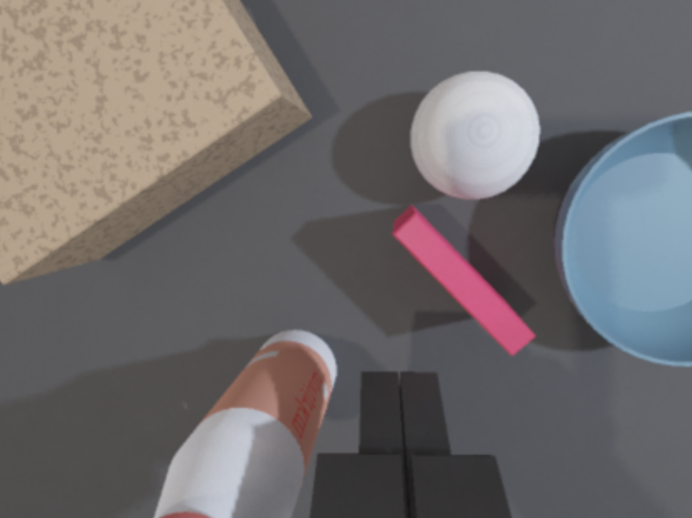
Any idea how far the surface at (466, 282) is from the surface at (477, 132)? 6 centimetres
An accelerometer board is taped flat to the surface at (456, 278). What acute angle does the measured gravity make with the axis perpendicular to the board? 0°
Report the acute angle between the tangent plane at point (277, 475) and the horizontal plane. 73°
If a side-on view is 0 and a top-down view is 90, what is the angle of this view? 77°
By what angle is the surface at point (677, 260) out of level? 0°
